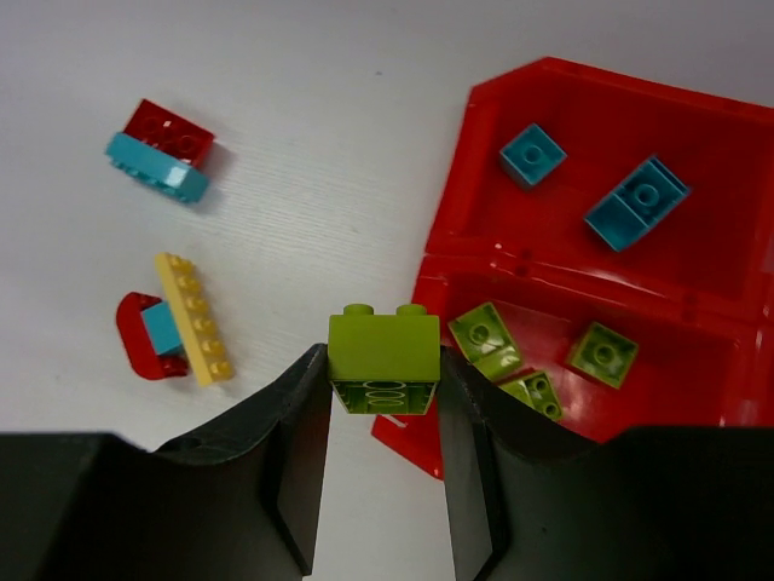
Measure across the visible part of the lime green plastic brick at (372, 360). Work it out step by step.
True size ~ 3.1 cm
Edges: (329, 360), (439, 360)
Size in pixels = 439 - 329 = 110 px
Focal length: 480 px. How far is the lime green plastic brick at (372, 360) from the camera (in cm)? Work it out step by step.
Depth = focal length * true size / size in pixels = 480 * 3.1 / 110 = 13.5 cm
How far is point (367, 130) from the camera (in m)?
0.353
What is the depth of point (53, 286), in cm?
35.5
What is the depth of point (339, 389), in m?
0.145
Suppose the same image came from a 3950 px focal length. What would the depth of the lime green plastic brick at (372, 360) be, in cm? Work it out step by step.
Depth = focal length * true size / size in pixels = 3950 * 3.1 / 110 = 111.3 cm
